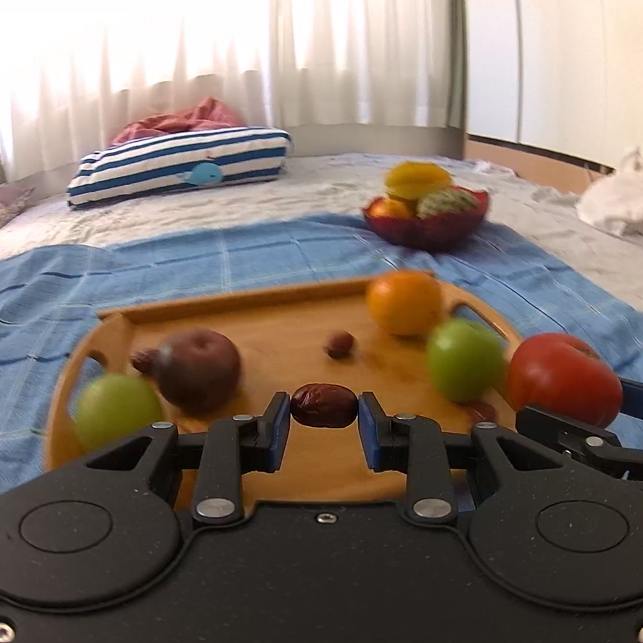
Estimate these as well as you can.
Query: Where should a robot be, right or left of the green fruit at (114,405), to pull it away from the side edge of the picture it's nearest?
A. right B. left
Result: A
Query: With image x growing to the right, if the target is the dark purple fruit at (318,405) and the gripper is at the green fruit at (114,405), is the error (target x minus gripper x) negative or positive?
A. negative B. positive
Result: B
